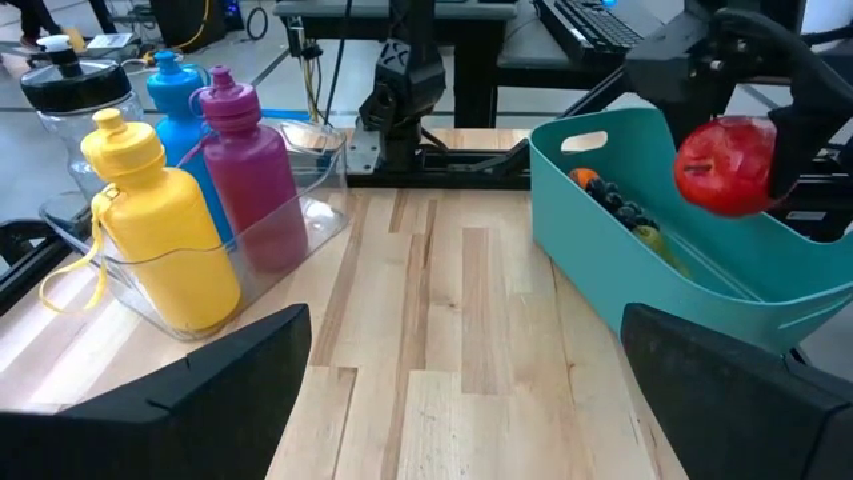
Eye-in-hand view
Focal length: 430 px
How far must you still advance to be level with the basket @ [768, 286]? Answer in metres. Looks like 0.266m.
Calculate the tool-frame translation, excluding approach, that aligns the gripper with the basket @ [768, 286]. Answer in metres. Go 0.304m right and 0.117m down.
